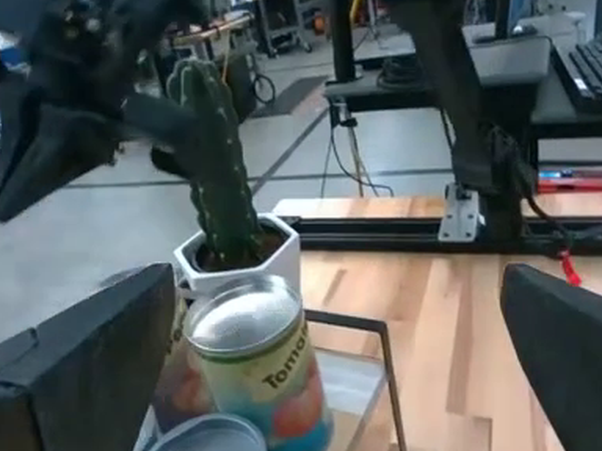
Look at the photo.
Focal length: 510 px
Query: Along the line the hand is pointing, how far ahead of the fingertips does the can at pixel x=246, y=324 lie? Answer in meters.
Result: approx. 0.136 m
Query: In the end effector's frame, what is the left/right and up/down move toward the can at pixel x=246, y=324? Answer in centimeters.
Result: 3.6 cm left, then 10.2 cm down
